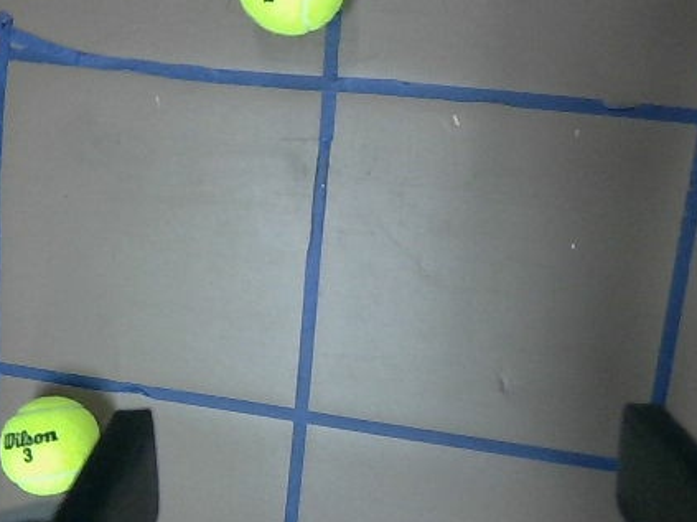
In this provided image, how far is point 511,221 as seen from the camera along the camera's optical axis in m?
0.505

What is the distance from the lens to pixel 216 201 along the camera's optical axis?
1.735ft

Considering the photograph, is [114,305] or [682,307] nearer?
[682,307]

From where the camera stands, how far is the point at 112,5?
1.671 ft

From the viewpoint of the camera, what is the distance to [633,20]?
0.470m

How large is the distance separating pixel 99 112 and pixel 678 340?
416mm

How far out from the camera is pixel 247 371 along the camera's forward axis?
55.2 cm

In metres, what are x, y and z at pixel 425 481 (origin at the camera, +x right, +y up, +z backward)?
(0.054, -0.156, -0.552)

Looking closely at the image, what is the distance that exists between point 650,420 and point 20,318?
1.718ft

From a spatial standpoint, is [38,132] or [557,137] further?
[38,132]

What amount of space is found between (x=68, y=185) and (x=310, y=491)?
11.04 inches

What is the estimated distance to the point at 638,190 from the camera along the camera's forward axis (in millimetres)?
491

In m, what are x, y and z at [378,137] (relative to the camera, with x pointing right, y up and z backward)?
(0.019, 0.081, -0.505)

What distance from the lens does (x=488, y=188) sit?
19.80 inches

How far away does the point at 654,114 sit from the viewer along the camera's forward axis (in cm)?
48.0

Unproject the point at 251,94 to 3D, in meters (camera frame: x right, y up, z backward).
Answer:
(-0.065, 0.111, -0.510)

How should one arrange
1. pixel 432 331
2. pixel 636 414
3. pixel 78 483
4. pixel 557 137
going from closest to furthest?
1. pixel 78 483
2. pixel 636 414
3. pixel 557 137
4. pixel 432 331

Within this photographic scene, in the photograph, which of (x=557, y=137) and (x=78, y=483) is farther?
(x=557, y=137)

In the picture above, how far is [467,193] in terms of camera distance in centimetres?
50.5

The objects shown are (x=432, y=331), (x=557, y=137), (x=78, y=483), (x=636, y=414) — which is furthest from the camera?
(x=432, y=331)

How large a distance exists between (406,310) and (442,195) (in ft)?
0.271

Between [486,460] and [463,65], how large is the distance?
269 millimetres

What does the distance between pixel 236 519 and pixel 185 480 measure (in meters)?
0.048
